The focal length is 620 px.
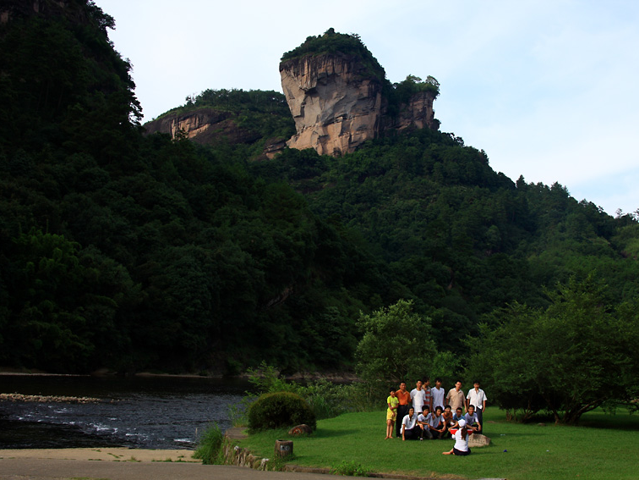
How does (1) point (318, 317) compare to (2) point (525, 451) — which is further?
(1) point (318, 317)

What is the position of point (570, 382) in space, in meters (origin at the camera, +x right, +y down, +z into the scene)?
(8.54, 4.82, 20.91)

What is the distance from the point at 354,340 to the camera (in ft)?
252

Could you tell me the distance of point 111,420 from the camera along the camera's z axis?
87.9 ft

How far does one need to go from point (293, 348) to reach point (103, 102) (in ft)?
120

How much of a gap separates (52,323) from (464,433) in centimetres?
3855

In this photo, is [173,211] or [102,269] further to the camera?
[173,211]

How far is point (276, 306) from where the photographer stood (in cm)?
7685

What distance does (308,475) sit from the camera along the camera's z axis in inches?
481

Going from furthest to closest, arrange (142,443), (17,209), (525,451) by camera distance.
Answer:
(17,209)
(142,443)
(525,451)

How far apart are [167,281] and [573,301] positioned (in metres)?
41.4

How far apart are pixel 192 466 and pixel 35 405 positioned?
1857cm

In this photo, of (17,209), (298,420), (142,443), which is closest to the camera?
(298,420)

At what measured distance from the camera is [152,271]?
57981 millimetres

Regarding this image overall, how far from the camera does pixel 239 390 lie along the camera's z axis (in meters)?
47.2

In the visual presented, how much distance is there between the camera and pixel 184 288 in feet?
188

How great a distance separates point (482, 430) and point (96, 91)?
237 ft

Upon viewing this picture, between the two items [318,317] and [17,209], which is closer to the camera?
[17,209]

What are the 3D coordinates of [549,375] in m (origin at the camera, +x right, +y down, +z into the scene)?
(7.94, 4.66, 21.23)

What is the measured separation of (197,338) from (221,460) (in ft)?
138

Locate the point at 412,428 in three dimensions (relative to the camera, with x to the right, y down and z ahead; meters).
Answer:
(2.57, 5.19, 17.02)

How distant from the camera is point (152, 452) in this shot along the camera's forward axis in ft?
63.3

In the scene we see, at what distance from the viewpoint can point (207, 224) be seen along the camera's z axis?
73.3 meters
